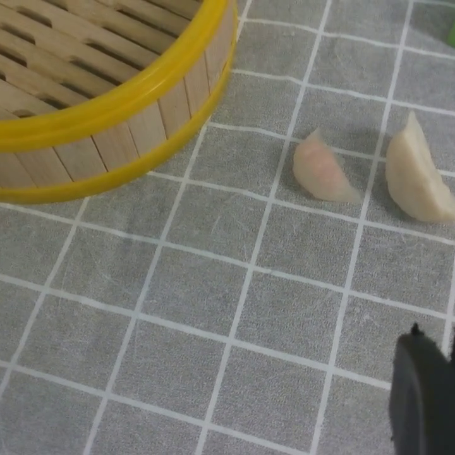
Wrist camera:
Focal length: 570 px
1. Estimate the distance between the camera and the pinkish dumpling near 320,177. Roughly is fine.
around 12 inches
